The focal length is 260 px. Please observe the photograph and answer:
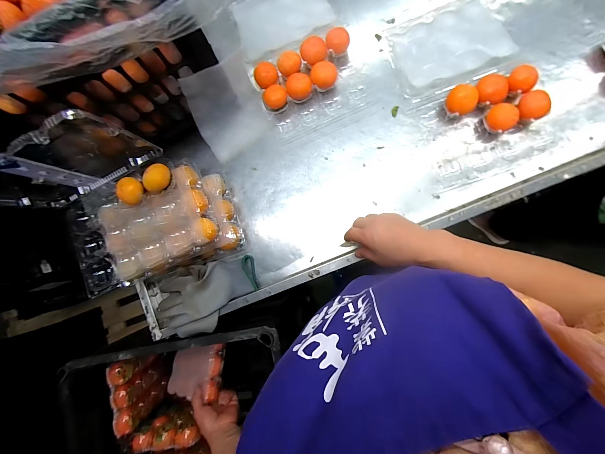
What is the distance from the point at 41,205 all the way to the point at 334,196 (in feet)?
1.655

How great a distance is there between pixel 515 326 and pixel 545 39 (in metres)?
0.617

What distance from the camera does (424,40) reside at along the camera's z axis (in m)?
0.516

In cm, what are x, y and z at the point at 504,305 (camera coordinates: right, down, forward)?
(13.0, 5.1, 16.7)

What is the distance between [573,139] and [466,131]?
0.180 metres

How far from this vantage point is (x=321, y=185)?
1.740 feet

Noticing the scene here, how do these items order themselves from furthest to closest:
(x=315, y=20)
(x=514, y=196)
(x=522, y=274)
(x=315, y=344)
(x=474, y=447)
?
1. (x=315, y=20)
2. (x=514, y=196)
3. (x=522, y=274)
4. (x=315, y=344)
5. (x=474, y=447)

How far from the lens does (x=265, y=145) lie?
1.804 ft

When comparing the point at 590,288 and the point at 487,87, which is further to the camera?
the point at 487,87

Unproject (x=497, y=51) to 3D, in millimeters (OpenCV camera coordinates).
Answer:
(360, -324, 481)

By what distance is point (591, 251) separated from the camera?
4.252 feet

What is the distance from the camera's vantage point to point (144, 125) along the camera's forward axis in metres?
0.496

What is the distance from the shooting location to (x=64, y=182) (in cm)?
43.2

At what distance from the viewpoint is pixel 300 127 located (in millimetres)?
539

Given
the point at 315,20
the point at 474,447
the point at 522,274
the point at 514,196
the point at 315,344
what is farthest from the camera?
the point at 315,20

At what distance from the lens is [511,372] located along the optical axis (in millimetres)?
138

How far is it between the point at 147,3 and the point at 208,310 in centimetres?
46.9

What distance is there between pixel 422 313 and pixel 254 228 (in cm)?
39.6

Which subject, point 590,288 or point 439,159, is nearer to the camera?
point 590,288

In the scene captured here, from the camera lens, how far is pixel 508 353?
14.5 centimetres

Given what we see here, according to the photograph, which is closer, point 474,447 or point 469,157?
point 474,447

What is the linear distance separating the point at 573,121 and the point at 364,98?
37.7 cm

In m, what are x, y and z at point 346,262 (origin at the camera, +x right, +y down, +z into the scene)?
(0.084, 0.068, 0.493)
